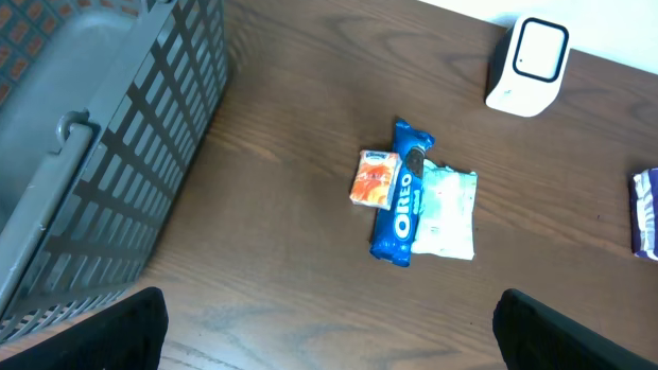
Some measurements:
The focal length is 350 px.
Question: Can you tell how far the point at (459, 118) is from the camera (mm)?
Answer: 528

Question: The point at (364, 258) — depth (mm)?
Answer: 455

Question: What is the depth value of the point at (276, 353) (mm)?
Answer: 412

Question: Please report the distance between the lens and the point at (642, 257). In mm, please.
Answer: 499

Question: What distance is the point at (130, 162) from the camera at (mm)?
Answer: 261

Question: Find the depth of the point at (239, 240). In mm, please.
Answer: 442

